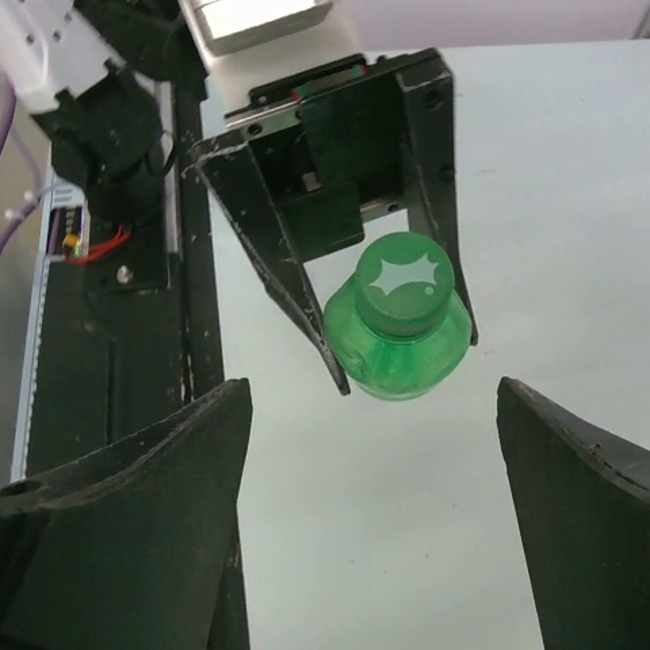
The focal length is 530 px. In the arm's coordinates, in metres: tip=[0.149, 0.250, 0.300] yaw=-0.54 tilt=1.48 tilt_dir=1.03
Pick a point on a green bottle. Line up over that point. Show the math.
Green bottle: pixel (396, 321)
Spot straight below the gripper: (337, 568)
Error right in the image ≈ 0.006 m
Error up in the image ≈ 0.019 m
Image right, in the arm's axes = (cos(yaw), sin(yaw)) = (cos(-0.54), sin(-0.54)) = (0.858, -0.514)
Image up, in the arm's axes = (-sin(yaw), cos(yaw)) = (0.514, 0.858)
Move = error right × image right + error up × image up = 0.006 × (0.858, -0.514) + 0.019 × (0.514, 0.858) = (0.015, 0.013) m
Goal = tip + move = (0.149, 0.250) + (0.015, 0.013) = (0.164, 0.263) m
Distance to move = √(0.015² + 0.013²) = 0.01985 m
Lined up already (within 0.02 m)? 0.01985 < 0.02, so yes
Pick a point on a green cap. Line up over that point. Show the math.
Green cap: pixel (405, 278)
Spot straight below the gripper: (337, 568)
Error right in the image ≈ 0.008 m
Error up in the image ≈ 0.028 m
Image right, in the arm's axes = (cos(yaw), sin(yaw)) = (cos(-0.54), sin(-0.54)) = (0.858, -0.514)
Image up, in the arm's axes = (-sin(yaw), cos(yaw)) = (0.514, 0.858)
Move = error right × image right + error up × image up = 0.008 × (0.858, -0.514) + 0.028 × (0.514, 0.858) = (0.021, 0.020) m
Goal = tip + move = (0.149, 0.250) + (0.021, 0.020) = (0.170, 0.270) m
Distance to move = √(0.021² + 0.020²) = 0.029 m
Lined up already (within 0.02 m)? 0.029 ≥ 0.02, so no
